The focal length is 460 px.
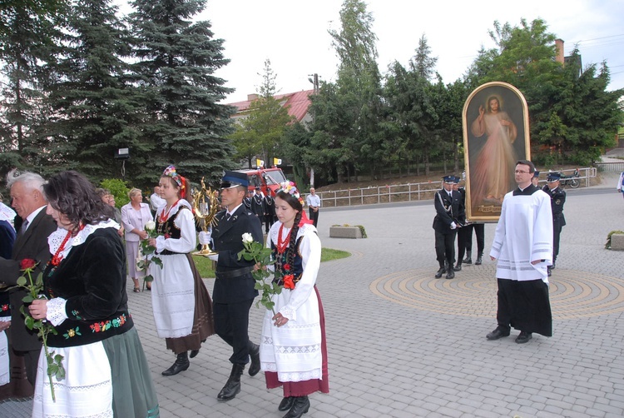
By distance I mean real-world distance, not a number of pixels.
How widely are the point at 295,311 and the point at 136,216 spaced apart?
20.2ft

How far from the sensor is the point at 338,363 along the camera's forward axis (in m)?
5.19

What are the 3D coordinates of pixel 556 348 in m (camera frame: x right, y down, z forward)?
(2.83, 1.61, 5.38)

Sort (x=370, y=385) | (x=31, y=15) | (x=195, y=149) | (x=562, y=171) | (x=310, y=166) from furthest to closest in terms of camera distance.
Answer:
(x=310, y=166) → (x=562, y=171) → (x=195, y=149) → (x=31, y=15) → (x=370, y=385)

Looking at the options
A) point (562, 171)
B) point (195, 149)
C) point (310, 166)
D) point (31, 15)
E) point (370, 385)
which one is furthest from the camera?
point (310, 166)

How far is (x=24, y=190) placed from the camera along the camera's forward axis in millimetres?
4023

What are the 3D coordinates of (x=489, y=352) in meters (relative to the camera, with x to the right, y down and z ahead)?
(2.04, 1.65, 5.33)

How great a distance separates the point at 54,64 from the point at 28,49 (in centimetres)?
113

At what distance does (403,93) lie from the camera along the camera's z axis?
36.1m

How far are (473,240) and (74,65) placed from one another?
64.3 ft

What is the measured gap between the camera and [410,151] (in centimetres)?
3688

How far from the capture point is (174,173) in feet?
16.7

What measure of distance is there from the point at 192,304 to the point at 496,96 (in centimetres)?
760

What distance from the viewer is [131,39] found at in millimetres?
22828

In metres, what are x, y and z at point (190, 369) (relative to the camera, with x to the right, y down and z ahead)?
(-1.37, 1.81, 5.23)

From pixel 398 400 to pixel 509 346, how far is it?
2.06 metres

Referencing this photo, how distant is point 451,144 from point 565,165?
8.05 meters

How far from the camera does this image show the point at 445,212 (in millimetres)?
9508

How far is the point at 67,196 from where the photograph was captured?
2742 millimetres

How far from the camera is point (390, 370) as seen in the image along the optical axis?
4.91 meters

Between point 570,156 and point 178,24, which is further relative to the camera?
point 570,156

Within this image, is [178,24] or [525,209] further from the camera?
[178,24]
